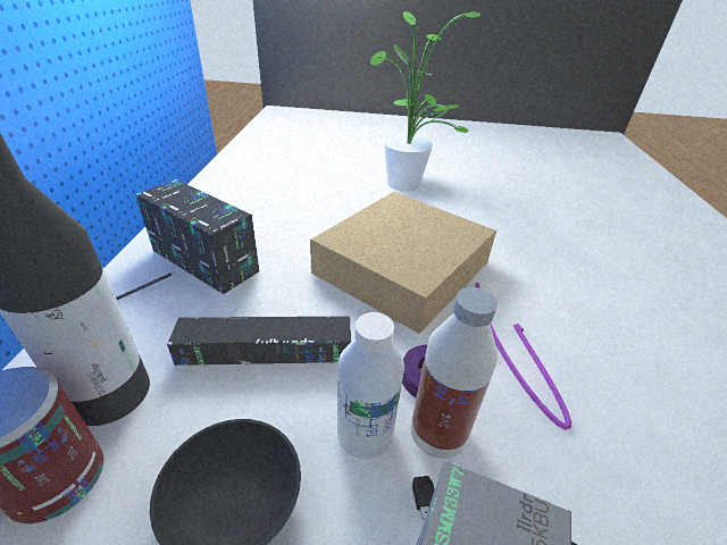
Q1. camera-to-box seen at <200, 234> minus camera-to-can seen at <42, 447>, in cm? A rough figure will do.
A1. 22 cm

Q2. Does the camera see the spot at <419, 131> from a shorter distance than the bottle seen at <456, 375>?
A2. no

Q3. Depth estimate for the spot at <726, 311>, please. Report lengths in cm. A rough figure will do.
A3. 58 cm

Q4. In terms of distance from the camera, does the spot at <30, 309> exceed the spot at <174, 426>?
A4. no

Q5. What distance separates the spot at <372, 340> from the camera, in cm? A rough figure will do.
A5. 30 cm

Q6. Is the spot at <26, 244> at a shallower depth than the spot at <304, 430>?
A6. yes

Q7. Give me the direct distance from the can seen at <42, 447> to the box seen at <200, 234>. Report lengths in cm. A rough figure will do.
A7. 28 cm

